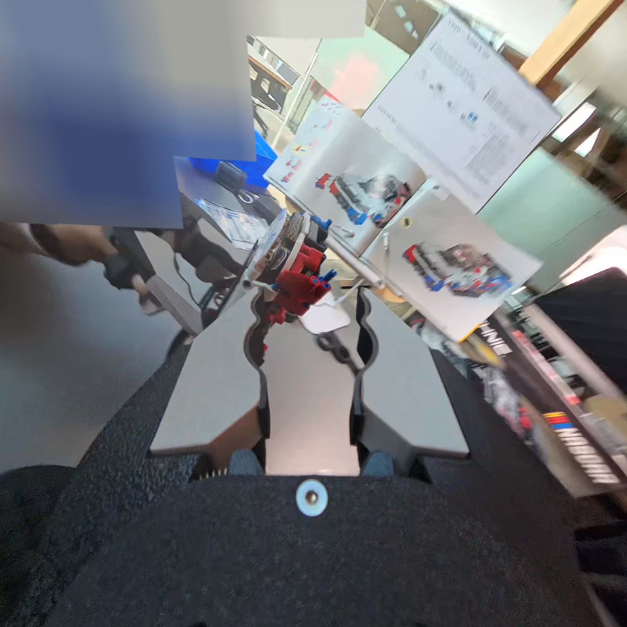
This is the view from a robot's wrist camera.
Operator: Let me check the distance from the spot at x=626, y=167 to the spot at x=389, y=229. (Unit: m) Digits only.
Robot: 5.334
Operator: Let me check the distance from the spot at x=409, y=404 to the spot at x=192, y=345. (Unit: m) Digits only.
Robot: 0.073
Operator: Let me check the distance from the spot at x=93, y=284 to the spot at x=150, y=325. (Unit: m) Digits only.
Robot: 0.092
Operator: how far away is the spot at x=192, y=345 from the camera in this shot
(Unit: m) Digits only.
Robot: 0.092
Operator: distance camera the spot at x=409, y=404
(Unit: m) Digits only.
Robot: 0.072
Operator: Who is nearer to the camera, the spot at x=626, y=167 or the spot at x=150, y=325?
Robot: spot at x=150, y=325
